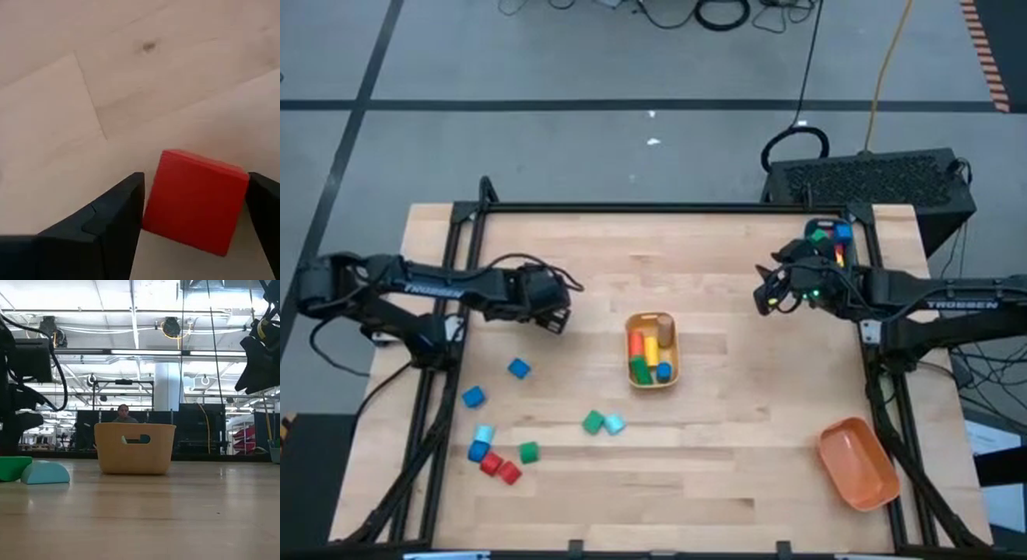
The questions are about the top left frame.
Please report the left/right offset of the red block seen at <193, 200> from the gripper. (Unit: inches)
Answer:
left by 0.1 inches
